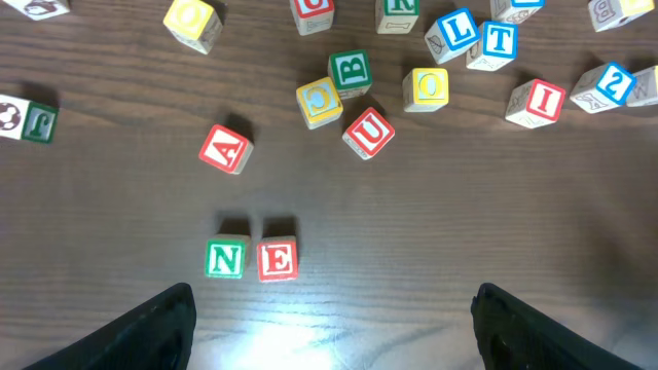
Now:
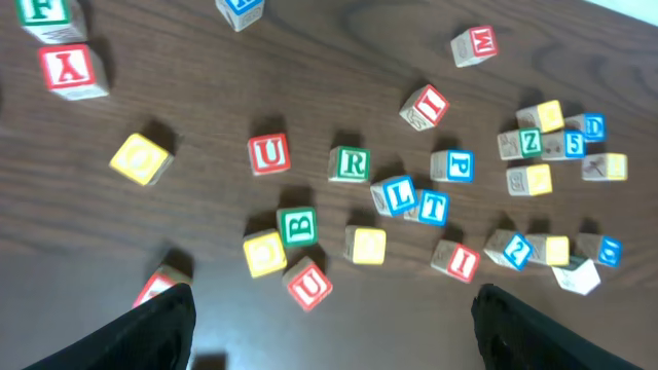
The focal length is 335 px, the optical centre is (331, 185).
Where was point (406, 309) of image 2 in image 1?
[483, 169]
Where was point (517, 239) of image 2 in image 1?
[613, 70]
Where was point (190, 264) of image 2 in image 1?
[249, 128]
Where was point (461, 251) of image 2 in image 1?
[540, 86]
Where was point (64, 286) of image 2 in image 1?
[141, 154]
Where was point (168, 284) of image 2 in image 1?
[229, 133]
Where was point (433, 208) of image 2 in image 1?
[499, 40]
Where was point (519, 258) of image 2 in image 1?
[619, 91]
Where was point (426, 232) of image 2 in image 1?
[495, 82]
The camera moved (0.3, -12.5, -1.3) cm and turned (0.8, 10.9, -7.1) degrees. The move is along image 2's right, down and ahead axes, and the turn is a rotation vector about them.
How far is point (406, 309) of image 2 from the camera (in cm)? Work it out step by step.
Same point in image 1: (483, 169)
Lens distortion: small
With the camera's turn undone = (483, 169) rotated by (-0.8, -10.9, 7.1) degrees = (412, 188)
Shift in y = 188 - 309 = -121 px
Pixels from centre = 188 - 185 = 3 px
Depth = (focal length · move down - pixels from centre · move ahead) / shift = (335 · (-12.5) - 3 · (-1.3)) / (-121) = (-4187.5 - (-3.9)) / (-121) = -4183.6 / (-121) = 34.6 cm
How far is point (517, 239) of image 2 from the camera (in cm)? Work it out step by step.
Same point in image 1: (613, 70)
Lens distortion: small
With the camera's turn undone = (613, 70) rotated by (-0.8, -10.9, 7.1) degrees = (527, 117)
Shift in y = 117 - 239 = -122 px
Pixels from centre = 117 - 185 = -68 px
Depth = (focal length · move down - pixels from centre · move ahead) / shift = (335 · (-12.5) - (-68) · (-1.3)) / (-122) = (-4187.5 - 88.4) / (-122) = -4275.9 / (-122) = 35.0 cm
